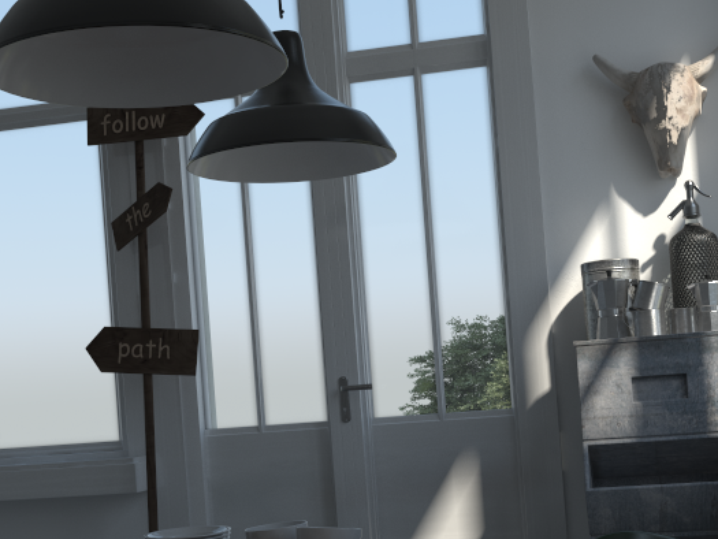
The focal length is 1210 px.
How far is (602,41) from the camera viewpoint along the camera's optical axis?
4.51 metres

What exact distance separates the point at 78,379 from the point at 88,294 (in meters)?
0.35

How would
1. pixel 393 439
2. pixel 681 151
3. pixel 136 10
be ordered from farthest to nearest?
pixel 393 439 → pixel 681 151 → pixel 136 10

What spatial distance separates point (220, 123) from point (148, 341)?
4.13ft

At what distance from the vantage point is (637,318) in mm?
3989

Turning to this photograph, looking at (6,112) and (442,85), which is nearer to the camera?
(442,85)

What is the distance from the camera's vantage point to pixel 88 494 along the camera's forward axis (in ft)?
15.3

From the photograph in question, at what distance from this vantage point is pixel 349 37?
4801mm

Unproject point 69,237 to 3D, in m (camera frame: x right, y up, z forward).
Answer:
(-1.18, 0.13, 5.01)

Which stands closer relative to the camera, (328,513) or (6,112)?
(328,513)

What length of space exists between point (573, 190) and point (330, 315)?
103 centimetres

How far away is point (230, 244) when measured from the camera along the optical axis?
4844 millimetres

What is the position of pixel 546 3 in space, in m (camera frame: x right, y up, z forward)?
(0.69, 0.98, 4.57)

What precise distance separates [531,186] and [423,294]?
577mm

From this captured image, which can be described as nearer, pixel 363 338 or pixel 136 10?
pixel 136 10

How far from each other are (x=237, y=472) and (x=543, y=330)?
1329 mm

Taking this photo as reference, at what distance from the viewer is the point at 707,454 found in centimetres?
378

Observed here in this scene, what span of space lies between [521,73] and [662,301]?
1.08 m

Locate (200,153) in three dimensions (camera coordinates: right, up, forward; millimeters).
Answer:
(-465, 336, 3631)

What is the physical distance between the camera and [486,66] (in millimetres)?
4667

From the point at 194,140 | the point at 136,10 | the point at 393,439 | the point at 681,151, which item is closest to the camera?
the point at 136,10

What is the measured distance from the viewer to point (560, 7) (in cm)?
456

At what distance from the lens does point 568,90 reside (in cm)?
453
